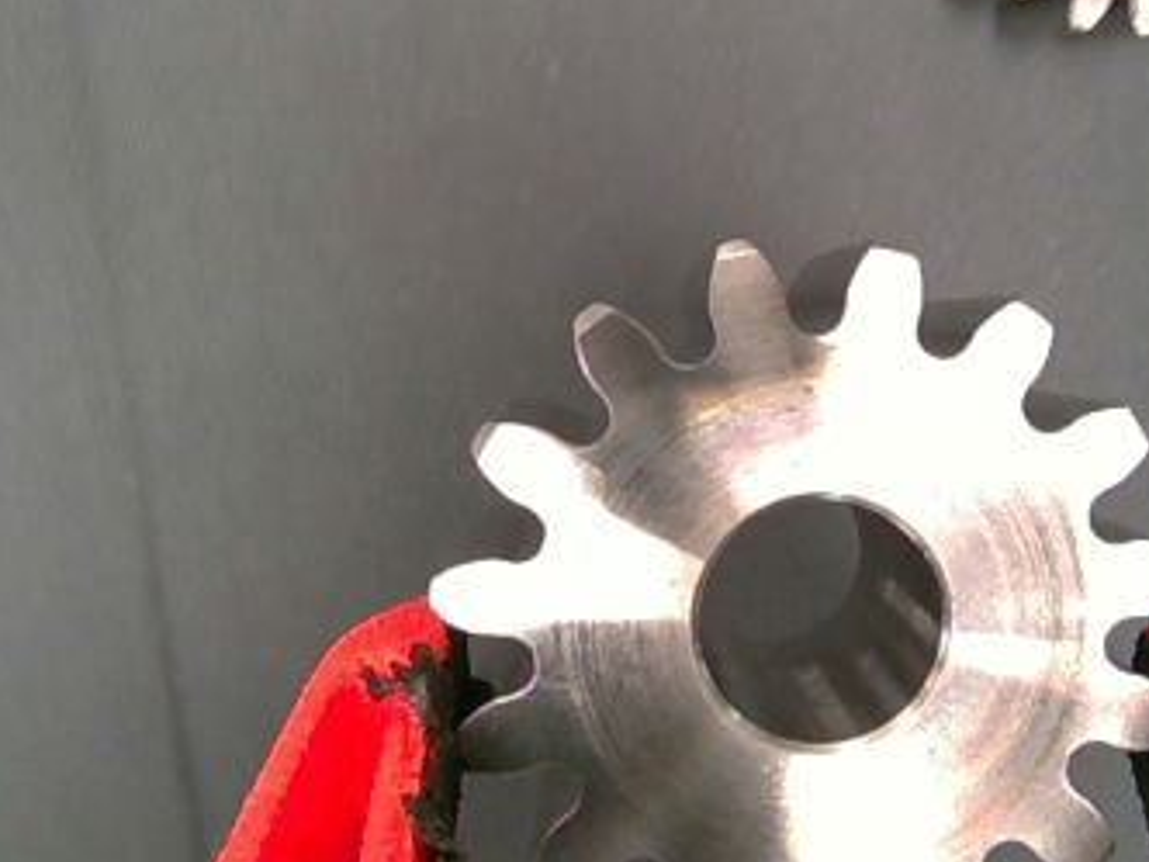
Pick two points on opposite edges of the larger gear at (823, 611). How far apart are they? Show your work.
Physical size: about 4.2 cm
Endpoints: (465, 731), (1089, 523)
Size in the image = sqrt((1089 - 465)^2 + (731 - 523)^2) = 658 px
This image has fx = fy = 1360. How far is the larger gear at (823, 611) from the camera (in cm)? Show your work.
Distance = focal length * physical size / size in the image = 1360 * 4.2 / 658 = 8.7 cm
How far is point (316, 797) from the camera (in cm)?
7.6
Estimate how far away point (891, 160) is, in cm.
18.4
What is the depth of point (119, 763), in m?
0.186
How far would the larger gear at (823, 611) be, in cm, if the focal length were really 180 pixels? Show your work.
Distance = focal length * physical size / size in the image = 180 * 4.2 / 658 = 1.1 cm
